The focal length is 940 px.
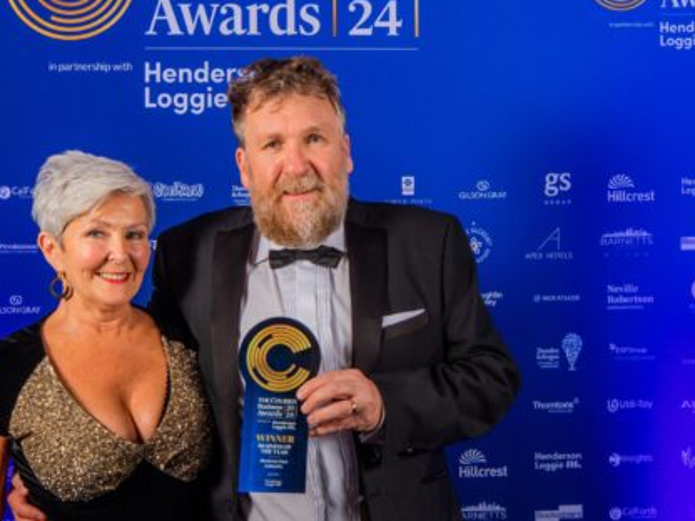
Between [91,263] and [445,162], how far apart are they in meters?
1.55

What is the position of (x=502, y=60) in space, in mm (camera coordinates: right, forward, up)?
(502, 3299, 659)

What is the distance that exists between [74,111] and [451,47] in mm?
1271

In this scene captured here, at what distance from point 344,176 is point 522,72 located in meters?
1.44

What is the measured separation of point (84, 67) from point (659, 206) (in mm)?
1977

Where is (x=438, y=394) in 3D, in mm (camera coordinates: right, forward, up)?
(177, 1887, -268)

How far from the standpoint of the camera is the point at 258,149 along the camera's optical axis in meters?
2.00

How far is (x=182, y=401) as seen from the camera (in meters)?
1.99

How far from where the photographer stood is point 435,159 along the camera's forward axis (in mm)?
3237

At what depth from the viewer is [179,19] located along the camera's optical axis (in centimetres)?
312

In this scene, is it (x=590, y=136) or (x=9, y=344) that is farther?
(x=590, y=136)

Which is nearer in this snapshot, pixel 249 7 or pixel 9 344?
pixel 9 344

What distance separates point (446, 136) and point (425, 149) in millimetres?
86

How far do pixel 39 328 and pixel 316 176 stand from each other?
29.6 inches

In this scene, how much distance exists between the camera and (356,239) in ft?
6.74

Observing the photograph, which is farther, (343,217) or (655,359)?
(655,359)

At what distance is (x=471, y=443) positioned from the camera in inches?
127

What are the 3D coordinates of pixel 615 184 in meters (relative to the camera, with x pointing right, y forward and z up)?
(0.88, 3.34, 0.25)

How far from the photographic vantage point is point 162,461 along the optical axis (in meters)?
1.96

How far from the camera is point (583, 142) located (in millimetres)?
3327

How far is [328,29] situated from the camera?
320cm
